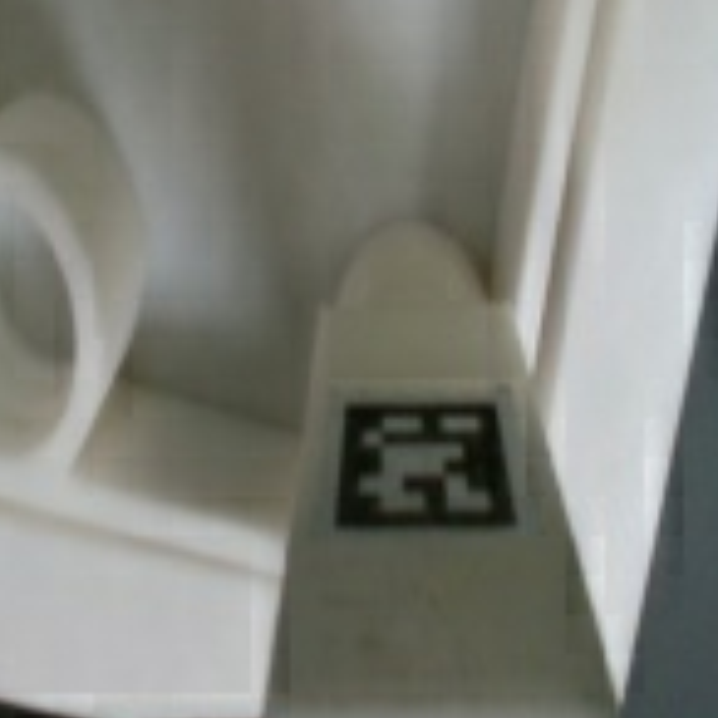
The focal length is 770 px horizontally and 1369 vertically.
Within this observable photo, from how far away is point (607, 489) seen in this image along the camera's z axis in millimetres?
130

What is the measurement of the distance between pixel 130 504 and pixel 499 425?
71mm

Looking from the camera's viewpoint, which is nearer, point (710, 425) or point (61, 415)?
point (61, 415)

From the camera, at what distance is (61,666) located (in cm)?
14.0

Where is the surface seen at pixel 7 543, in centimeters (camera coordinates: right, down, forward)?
(-6.1, 1.8, 13.6)

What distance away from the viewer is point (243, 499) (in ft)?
0.46

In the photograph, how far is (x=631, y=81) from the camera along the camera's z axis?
117mm

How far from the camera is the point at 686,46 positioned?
0.12 metres

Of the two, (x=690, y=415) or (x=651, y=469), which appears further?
(x=690, y=415)

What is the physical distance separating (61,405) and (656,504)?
0.10m

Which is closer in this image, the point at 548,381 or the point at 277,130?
the point at 548,381

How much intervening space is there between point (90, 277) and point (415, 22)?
0.204ft

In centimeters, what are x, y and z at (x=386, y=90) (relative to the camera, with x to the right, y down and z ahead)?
(0.5, -2.8, 14.4)

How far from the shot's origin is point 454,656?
71mm

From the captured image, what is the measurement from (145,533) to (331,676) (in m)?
0.07

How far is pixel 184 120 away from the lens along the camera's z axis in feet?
0.48

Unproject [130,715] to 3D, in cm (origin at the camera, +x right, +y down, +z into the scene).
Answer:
(-4.1, 3.6, 14.2)

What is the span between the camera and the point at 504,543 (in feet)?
0.27

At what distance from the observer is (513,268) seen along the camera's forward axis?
0.13m

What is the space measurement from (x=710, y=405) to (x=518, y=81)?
57mm
